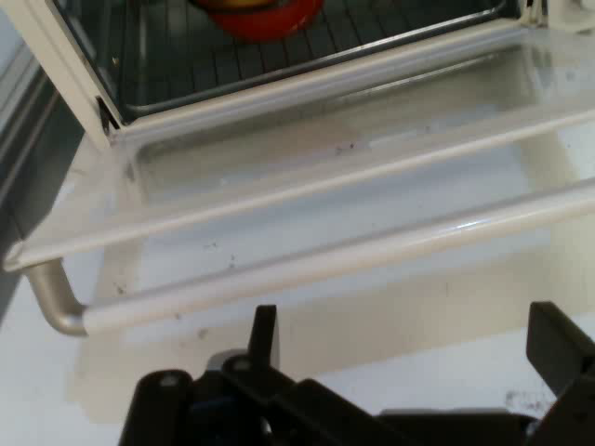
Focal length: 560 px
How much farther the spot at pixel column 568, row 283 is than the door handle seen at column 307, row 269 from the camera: 91 mm.
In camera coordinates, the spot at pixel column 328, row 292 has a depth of 427 mm.
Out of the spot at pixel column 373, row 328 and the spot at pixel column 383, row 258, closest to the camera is the spot at pixel column 383, row 258.
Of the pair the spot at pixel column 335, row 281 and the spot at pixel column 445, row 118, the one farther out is the spot at pixel column 445, row 118.
